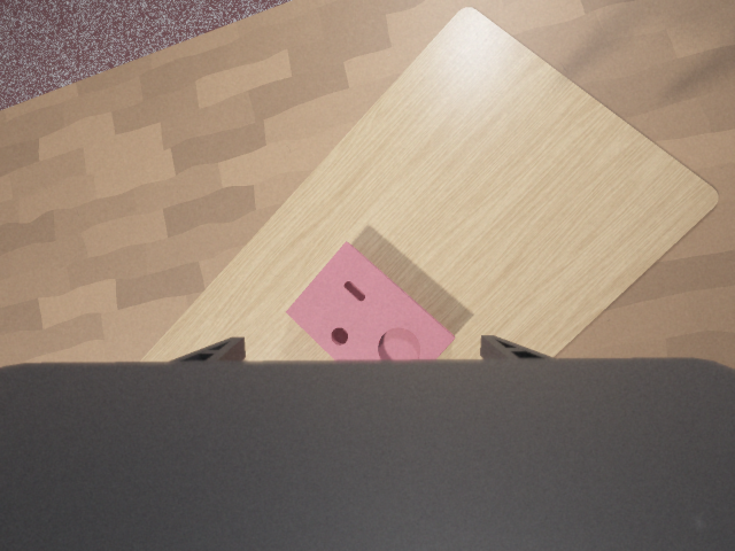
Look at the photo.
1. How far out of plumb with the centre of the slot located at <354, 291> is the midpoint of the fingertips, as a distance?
2.0 inches
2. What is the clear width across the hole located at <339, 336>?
0.7 inches
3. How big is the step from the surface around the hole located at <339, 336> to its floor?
0.5 inches
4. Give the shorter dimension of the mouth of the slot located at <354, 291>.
0.4 inches
